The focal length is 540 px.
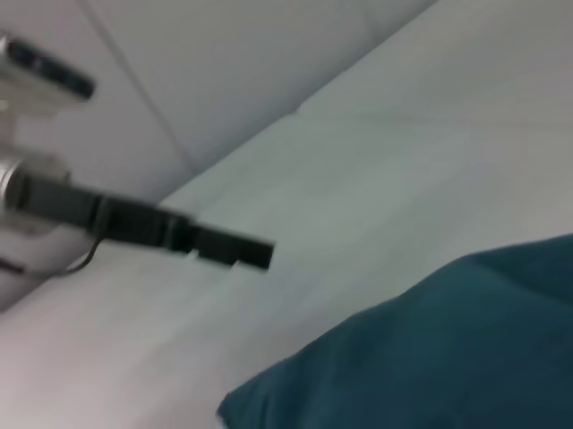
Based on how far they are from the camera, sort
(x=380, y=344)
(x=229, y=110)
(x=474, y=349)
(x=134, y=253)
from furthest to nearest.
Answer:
(x=229, y=110)
(x=134, y=253)
(x=380, y=344)
(x=474, y=349)

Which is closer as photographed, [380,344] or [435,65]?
[380,344]

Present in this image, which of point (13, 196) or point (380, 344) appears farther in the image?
point (13, 196)

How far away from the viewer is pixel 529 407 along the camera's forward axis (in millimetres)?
200

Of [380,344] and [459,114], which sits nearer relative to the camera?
[380,344]

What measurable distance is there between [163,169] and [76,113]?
14.4 centimetres

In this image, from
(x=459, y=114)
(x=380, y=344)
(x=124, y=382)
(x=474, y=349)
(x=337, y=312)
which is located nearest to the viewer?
(x=474, y=349)

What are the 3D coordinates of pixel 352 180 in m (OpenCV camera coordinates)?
(0.063, -0.039, 0.561)

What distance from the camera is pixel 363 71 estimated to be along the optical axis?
2.754ft

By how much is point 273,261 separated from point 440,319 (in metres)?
0.262

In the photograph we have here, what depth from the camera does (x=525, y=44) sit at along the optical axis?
2.093 ft

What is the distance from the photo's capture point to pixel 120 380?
1.504 ft

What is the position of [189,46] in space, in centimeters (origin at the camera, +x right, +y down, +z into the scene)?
(-14.9, -24.8, 79.4)

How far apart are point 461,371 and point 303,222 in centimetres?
31.8

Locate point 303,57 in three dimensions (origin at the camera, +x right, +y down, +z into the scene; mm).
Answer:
(19, -259, 881)

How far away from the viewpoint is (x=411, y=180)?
19.81 inches

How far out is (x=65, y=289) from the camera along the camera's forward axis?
68.4cm

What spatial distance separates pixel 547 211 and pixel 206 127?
0.568 metres

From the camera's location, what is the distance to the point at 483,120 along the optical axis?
1.751 feet

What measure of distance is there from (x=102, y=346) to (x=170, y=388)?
135 mm

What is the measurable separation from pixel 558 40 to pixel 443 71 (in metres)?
0.132

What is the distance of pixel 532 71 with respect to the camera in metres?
0.570

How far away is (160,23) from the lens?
768mm
